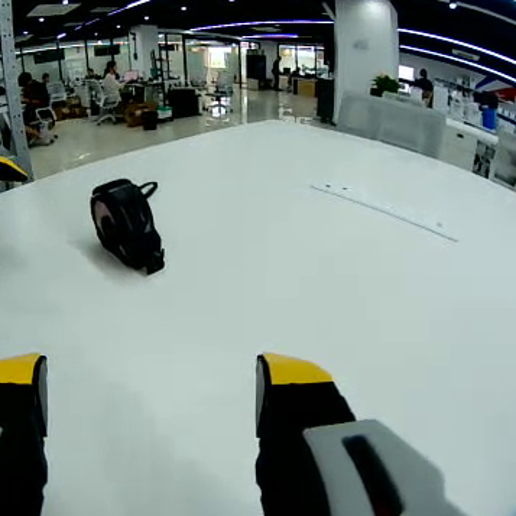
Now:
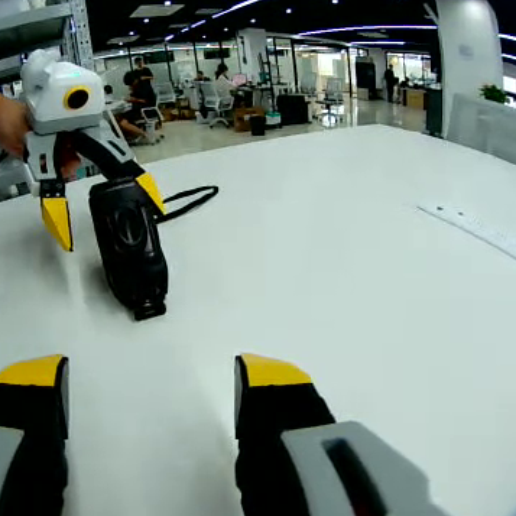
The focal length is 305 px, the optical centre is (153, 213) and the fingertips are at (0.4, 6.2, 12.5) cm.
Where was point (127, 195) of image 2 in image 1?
[131, 195]
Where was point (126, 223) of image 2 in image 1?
[140, 211]
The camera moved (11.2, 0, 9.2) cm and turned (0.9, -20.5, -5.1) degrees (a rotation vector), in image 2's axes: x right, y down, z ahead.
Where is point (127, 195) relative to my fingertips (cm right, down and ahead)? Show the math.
In image 1: (131, 195)
Lens distortion: small
Without the rotation = (131, 195) rotated by (-0.9, 20.5, 5.1) degrees = (244, 202)
Disparity in x = 244 - 127 = 117 px
Pixels from centre = 244 - 153 = 91 px
Depth = (focal length · move right - pixels from centre · move ahead) / disparity = (305 · 11.2 - 91 · 9.2) / 117 = (3416 - 837.2) / 117 = 2578.8 / 117 = 22.0 cm
Right of the camera = (x - centre x) · depth / focal length = (127 - 153) · 22.0 / 305 = -1.9 cm
Down from the camera = (y - centre y) · depth / focal length = (195 - 213) · 22.0 / 305 = -1.3 cm
From the fingertips = (right, down, depth) - fingertips = (-1.9, -1.3, 22.0) - (0.4, 6.2, 12.5) = (-2.3, -7.5, 9.5) cm
Between the fingers? no
